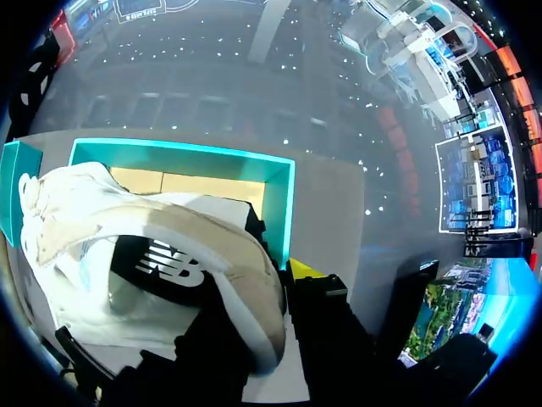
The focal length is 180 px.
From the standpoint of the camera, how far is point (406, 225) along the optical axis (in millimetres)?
528

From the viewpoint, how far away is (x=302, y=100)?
42.6 centimetres

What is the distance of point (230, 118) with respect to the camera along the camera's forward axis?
36.6 centimetres

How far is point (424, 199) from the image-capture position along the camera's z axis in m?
0.590

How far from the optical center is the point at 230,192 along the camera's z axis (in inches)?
13.63

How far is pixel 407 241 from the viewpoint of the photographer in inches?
20.76

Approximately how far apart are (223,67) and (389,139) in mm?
581

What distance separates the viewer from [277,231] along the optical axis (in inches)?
10.16

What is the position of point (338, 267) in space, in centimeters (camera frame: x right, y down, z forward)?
(16.4, 18.6, 41.8)

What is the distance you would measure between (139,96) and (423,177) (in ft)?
3.479

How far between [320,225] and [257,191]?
16.9 centimetres

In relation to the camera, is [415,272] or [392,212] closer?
[392,212]

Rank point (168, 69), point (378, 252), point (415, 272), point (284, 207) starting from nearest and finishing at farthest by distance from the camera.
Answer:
point (284, 207), point (168, 69), point (378, 252), point (415, 272)

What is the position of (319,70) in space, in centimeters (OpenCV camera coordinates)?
(14.2, -39.5, 46.0)

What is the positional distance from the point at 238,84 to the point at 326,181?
0.325 m

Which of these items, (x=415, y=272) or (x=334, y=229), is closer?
(x=334, y=229)

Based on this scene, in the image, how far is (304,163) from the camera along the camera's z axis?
41.0 cm

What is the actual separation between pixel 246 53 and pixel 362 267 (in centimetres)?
69.6

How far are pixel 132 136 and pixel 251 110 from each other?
28.7 cm

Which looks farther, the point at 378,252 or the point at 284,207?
the point at 378,252

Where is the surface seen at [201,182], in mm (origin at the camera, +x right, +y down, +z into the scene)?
(-143, -25, 330)

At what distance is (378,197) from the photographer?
0.481m

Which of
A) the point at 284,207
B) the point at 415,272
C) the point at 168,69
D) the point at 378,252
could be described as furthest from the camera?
the point at 415,272
